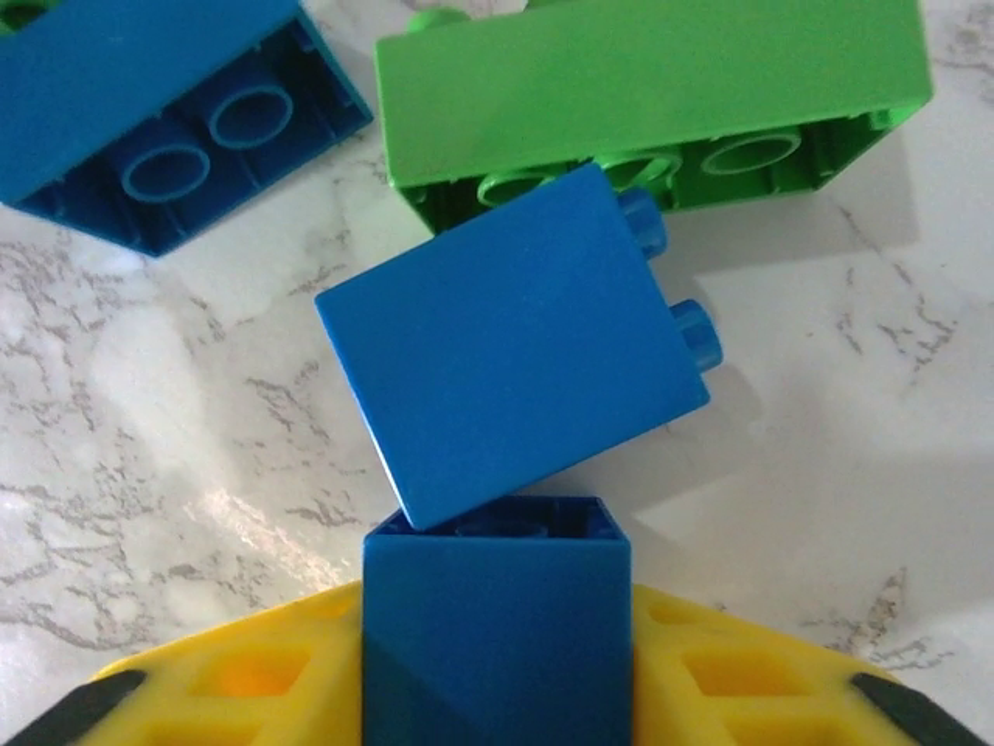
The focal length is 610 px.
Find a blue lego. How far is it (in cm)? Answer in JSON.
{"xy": [497, 623], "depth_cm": 7.1}
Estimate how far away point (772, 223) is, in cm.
10.0
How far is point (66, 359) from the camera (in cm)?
11.2
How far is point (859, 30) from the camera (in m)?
0.069
